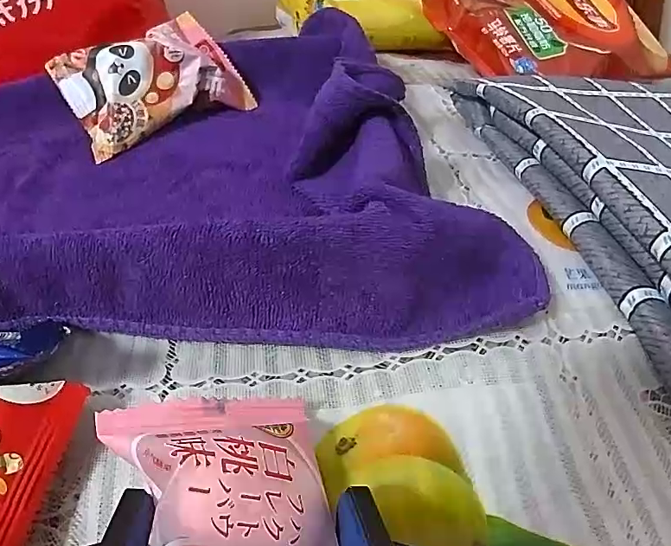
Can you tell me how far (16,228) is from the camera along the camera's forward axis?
21.1 centimetres

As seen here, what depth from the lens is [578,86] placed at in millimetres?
265

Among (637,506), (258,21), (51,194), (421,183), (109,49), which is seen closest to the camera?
(637,506)

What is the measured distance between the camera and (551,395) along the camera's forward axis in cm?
14.2

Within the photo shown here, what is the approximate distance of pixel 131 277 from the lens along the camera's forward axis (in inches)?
5.75

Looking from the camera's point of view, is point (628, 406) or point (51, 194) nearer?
point (628, 406)

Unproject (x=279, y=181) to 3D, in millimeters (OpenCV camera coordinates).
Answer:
(-23, -39, 221)

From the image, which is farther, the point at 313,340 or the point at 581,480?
the point at 313,340

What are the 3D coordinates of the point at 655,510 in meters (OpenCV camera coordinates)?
(0.088, 0.057, 0.112)

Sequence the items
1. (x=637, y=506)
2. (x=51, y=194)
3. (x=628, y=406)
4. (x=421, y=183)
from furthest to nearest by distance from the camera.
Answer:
(x=51, y=194) → (x=421, y=183) → (x=628, y=406) → (x=637, y=506)

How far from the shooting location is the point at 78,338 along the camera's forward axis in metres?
0.161

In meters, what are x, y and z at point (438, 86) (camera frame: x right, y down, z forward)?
(0.068, -0.119, 0.320)

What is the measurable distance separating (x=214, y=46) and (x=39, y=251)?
19.5cm

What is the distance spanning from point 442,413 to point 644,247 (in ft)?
0.301

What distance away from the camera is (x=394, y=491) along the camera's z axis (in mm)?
120

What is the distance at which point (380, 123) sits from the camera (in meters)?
0.192

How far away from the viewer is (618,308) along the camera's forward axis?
0.541 ft

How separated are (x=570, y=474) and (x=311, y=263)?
3.52 inches

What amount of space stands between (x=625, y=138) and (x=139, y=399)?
22.3 centimetres

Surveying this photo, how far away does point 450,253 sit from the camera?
0.490 ft

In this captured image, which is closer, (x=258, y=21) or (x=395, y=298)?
(x=395, y=298)

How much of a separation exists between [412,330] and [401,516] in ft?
0.179

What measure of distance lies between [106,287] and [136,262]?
0.014 metres
